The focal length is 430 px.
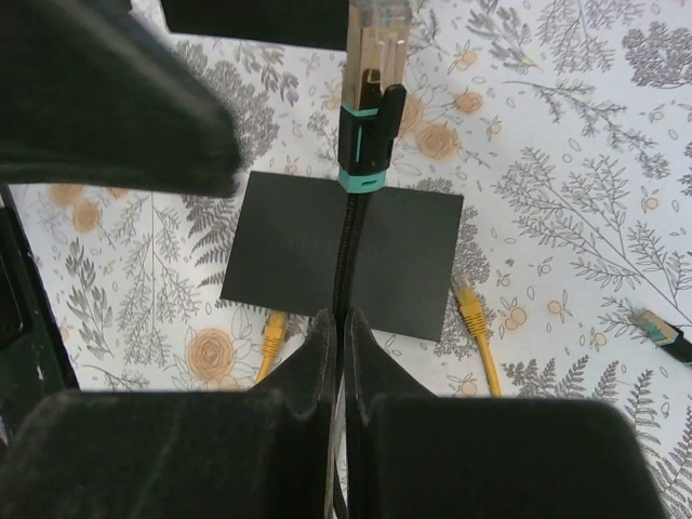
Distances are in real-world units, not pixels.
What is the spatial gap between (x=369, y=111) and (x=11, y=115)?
0.220ft

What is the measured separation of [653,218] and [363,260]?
19.7cm

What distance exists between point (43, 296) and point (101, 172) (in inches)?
15.04

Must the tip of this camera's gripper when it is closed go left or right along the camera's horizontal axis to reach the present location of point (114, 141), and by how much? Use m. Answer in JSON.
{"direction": "left", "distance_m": 0.032}

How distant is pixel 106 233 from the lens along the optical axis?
36.8 centimetres

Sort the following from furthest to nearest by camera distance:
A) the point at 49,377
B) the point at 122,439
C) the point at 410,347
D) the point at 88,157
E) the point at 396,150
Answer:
the point at 49,377, the point at 396,150, the point at 410,347, the point at 88,157, the point at 122,439

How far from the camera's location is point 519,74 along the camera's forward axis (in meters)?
0.320

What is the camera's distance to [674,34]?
303mm

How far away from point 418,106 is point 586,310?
7.58 inches

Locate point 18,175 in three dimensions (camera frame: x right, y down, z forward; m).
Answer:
(-0.054, -0.014, 0.069)

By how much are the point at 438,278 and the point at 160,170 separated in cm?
23.5

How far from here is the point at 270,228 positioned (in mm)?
309

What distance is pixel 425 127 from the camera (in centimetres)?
32.7

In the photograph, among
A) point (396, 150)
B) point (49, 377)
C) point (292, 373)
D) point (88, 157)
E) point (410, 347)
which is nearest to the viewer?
point (88, 157)

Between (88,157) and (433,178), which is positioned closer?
(88,157)

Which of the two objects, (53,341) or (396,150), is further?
(53,341)

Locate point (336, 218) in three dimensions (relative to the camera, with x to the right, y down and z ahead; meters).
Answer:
(-0.007, -0.032, 0.301)

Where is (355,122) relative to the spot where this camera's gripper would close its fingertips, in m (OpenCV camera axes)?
(0.003, -0.052, -0.049)

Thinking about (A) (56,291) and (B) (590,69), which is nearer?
(B) (590,69)

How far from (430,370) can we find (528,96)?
214 millimetres

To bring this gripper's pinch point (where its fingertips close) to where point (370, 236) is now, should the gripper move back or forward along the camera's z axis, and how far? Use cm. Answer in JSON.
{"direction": "forward", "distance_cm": 14.4}

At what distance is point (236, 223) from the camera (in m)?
0.344

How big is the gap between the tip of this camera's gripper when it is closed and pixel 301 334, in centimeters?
17.3

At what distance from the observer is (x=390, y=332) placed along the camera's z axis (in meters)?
0.279

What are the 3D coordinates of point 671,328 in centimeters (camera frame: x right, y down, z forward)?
(20.2, 4.0, 26.1)

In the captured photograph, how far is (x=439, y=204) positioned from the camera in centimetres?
28.8

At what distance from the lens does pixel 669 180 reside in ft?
0.936
